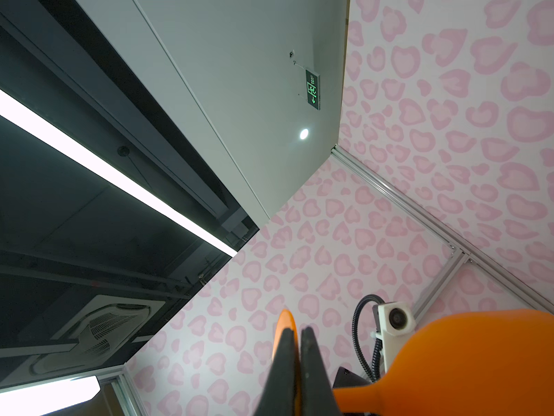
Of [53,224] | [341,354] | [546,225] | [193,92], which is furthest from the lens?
[53,224]

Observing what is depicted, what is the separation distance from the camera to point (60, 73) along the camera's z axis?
1502mm

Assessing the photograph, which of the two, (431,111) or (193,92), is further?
(193,92)

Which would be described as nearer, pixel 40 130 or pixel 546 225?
pixel 546 225

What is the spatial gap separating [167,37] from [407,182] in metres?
1.41

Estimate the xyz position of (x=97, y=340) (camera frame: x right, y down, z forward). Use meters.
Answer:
(-1.763, 1.231, 2.446)

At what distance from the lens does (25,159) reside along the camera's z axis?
1.91m

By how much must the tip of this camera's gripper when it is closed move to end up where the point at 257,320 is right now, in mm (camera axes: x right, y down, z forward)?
(-66, 295, 675)

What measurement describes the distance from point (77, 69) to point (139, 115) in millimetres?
432

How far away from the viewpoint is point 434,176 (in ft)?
2.07

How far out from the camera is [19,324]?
2.19 meters

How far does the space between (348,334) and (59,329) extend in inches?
100.76

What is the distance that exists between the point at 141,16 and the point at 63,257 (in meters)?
1.79

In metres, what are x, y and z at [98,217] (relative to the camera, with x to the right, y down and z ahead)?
(-1.807, 0.088, 2.537)

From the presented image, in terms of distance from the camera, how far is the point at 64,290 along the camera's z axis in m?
2.29

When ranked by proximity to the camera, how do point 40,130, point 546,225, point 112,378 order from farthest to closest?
point 40,130 > point 112,378 > point 546,225

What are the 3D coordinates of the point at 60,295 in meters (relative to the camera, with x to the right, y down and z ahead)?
(-1.945, 0.741, 2.269)

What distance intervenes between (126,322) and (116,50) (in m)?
2.48

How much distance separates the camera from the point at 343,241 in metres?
0.80

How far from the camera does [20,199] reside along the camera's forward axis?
80.22 inches

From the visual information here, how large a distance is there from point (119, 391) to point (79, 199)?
2181mm

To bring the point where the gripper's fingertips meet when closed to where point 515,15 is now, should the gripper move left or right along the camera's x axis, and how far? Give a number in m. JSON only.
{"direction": "right", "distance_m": 0.350}

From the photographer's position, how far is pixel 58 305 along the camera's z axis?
2.21 metres

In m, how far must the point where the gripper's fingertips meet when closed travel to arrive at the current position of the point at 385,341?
0.22

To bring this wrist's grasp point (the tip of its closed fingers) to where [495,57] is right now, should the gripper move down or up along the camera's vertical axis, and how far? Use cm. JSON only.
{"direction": "up", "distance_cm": 29.2}

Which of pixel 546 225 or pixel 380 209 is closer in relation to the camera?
pixel 546 225

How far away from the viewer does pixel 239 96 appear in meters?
1.84
